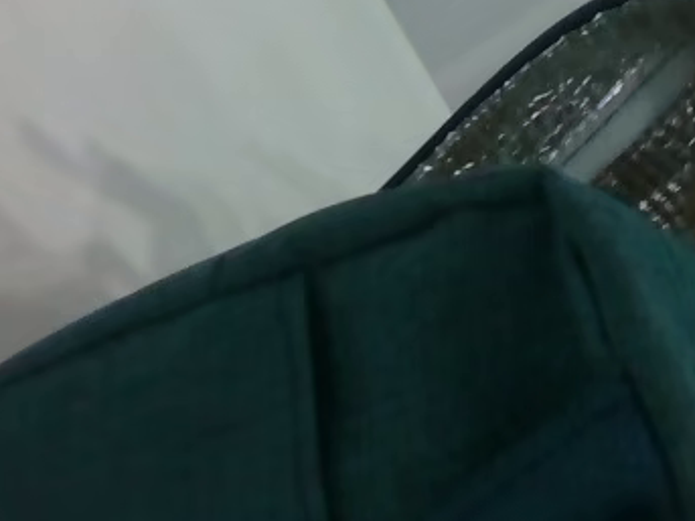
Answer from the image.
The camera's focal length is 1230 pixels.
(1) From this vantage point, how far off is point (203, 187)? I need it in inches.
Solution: ~18.4 inches.
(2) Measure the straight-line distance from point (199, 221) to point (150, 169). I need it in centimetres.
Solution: ~2.6 centimetres.
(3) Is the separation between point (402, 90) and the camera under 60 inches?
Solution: Yes.
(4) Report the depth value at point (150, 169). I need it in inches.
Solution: ~17.4 inches.
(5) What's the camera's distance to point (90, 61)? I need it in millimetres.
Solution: ~445 millimetres.
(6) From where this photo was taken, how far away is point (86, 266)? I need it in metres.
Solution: ~0.377 metres.
